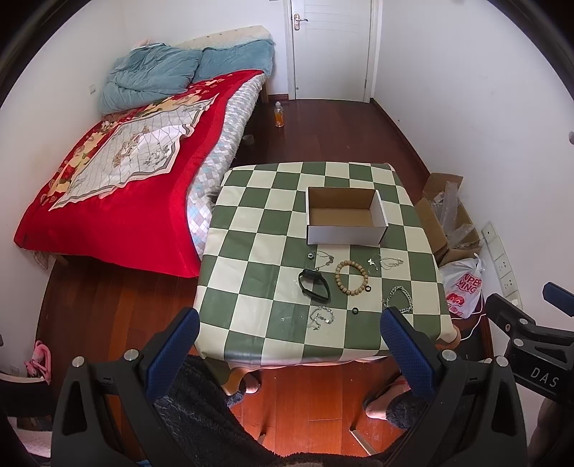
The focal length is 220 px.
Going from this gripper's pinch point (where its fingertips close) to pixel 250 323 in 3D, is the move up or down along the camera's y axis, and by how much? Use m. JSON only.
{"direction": "down", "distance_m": 0.126}

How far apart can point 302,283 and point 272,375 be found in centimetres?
49.8

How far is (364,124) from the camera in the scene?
1.76 metres

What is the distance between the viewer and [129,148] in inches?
32.85

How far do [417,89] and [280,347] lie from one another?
5.954ft

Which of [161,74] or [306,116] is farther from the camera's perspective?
[306,116]

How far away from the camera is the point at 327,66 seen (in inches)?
69.57

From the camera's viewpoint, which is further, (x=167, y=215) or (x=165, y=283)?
(x=165, y=283)

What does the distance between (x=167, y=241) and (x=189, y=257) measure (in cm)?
9.1

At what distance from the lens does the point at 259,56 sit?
1.47m

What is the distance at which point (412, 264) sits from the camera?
473 millimetres

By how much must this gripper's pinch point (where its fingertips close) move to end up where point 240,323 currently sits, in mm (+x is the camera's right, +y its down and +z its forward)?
(-97, 126, 289)

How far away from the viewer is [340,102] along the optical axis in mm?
2095

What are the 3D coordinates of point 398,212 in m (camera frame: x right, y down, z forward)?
(0.311, -0.087, 0.564)

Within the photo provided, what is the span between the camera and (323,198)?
55.4cm

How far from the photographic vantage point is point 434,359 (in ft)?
0.21

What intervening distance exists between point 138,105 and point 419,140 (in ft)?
7.62

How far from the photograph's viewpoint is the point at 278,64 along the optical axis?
1.76 m

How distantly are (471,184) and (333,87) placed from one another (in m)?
1.90

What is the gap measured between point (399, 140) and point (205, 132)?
162.2 cm

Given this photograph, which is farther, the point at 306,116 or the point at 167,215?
the point at 306,116

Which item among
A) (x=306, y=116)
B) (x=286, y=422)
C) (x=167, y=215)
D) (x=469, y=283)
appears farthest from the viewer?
(x=306, y=116)

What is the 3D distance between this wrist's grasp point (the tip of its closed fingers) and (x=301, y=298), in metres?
0.33

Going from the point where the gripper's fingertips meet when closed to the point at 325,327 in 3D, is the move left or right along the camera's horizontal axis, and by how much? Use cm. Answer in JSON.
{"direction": "right", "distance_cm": 7.4}

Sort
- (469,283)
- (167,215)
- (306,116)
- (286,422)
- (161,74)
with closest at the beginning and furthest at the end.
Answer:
(167,215), (286,422), (469,283), (161,74), (306,116)

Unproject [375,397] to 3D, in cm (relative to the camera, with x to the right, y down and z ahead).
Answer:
(32.7, 57.8, 63.0)

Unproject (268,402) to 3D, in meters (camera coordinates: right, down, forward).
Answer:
(-0.076, 0.592, 0.667)
